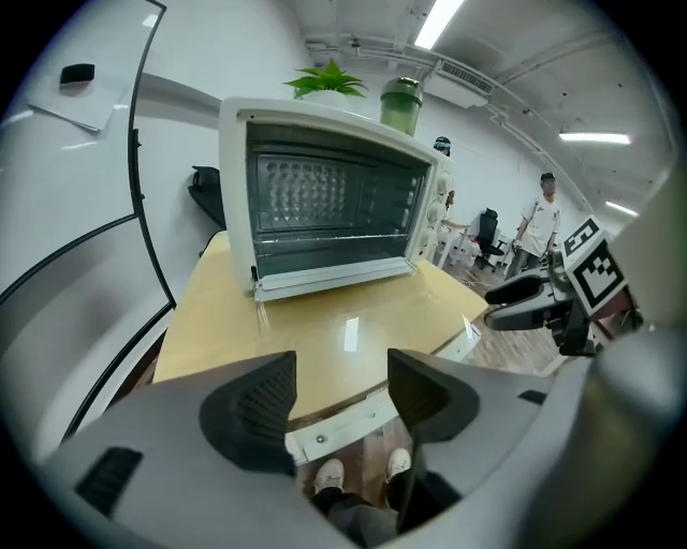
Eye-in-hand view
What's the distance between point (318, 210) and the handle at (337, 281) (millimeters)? Around 279 millimeters
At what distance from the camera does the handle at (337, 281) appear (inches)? Around 11 inches
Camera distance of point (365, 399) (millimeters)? Around 139 millimeters
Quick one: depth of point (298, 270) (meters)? Around 0.27 meters
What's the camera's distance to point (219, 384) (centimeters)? Around 5 centimeters
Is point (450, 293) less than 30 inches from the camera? Yes
